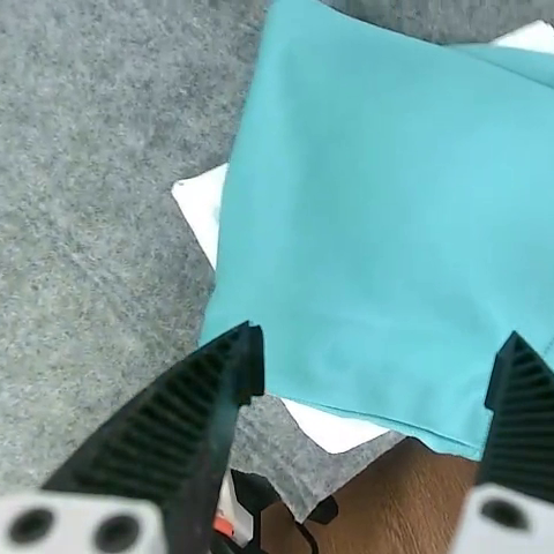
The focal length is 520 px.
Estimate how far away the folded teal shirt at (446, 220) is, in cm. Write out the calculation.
Actual size ≈ 15.9 cm
Edge pixels: (399, 431), (486, 45)
Apparent size = √((486 − 399)² + (431 − 45)²) = 396 px
Depth = focal length × actual size ÷ apparent size = 520 × 15.9 ÷ 396 = 20.9 cm
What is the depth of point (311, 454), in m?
0.272
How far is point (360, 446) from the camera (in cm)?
27.2
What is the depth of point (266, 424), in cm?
26.6
